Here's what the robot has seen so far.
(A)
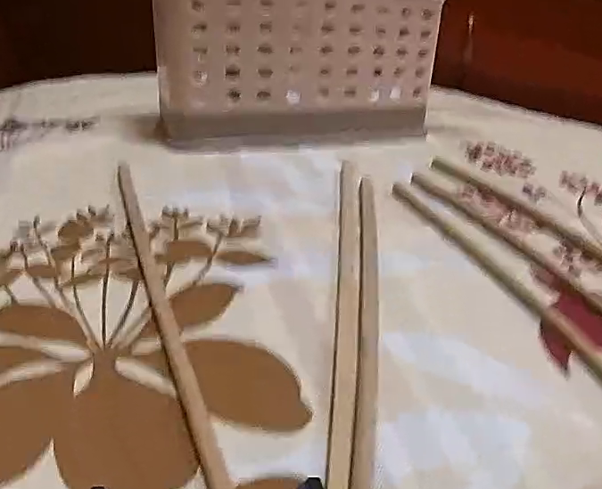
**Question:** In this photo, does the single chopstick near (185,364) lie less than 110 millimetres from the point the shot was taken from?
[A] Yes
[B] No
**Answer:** [B] No

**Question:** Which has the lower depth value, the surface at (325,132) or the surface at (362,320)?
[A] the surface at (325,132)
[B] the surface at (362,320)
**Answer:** [B] the surface at (362,320)

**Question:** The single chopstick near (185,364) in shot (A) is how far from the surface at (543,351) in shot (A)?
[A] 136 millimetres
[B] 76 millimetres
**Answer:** [A] 136 millimetres

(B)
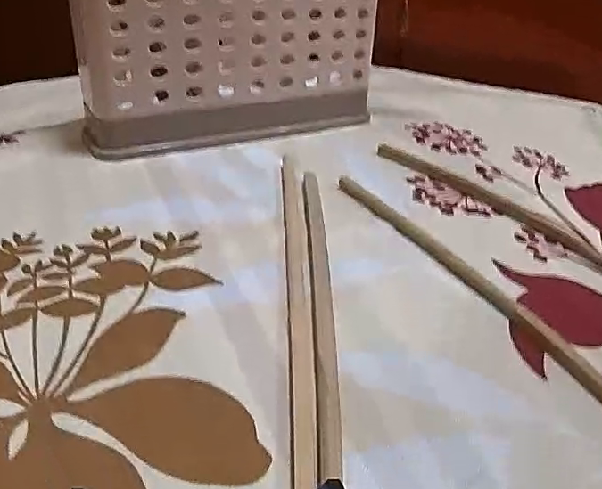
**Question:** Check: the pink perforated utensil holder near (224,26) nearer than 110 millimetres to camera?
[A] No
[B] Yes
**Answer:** [A] No

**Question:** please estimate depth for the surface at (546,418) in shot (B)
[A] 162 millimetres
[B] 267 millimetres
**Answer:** [A] 162 millimetres

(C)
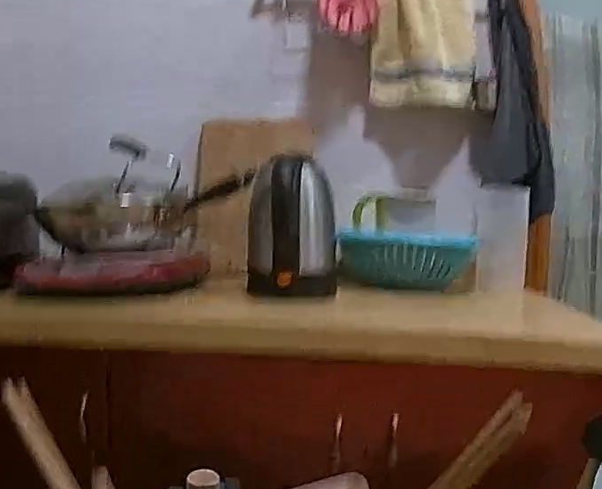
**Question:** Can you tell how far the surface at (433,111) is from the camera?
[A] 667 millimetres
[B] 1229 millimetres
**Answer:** [B] 1229 millimetres

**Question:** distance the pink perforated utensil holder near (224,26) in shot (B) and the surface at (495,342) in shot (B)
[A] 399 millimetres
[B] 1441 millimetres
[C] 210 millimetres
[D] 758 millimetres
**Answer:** [C] 210 millimetres

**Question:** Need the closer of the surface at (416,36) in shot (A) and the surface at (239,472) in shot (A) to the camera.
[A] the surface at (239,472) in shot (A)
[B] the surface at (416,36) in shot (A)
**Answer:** [A] the surface at (239,472) in shot (A)

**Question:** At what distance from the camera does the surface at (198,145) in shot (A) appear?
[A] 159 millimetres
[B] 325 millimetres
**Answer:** [B] 325 millimetres

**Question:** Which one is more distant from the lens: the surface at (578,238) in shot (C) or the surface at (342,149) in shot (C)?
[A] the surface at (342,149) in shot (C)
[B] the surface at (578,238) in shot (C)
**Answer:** [B] the surface at (578,238) in shot (C)

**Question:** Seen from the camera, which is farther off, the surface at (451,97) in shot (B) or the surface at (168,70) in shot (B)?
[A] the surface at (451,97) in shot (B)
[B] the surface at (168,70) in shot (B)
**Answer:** [A] the surface at (451,97) in shot (B)

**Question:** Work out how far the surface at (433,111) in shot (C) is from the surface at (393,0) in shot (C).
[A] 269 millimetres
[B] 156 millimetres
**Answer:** [A] 269 millimetres

